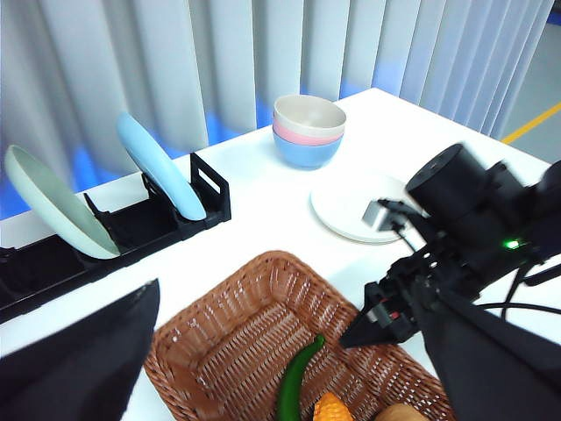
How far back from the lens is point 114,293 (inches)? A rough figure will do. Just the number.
23
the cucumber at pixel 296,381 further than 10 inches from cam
Yes.
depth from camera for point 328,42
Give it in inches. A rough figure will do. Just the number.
38
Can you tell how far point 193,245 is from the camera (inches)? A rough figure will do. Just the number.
26
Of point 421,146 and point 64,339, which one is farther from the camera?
point 421,146
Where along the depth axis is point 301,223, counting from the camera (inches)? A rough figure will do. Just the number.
28
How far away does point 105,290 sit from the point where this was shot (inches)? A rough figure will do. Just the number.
23
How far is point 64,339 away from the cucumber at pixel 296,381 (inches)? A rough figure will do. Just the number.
16
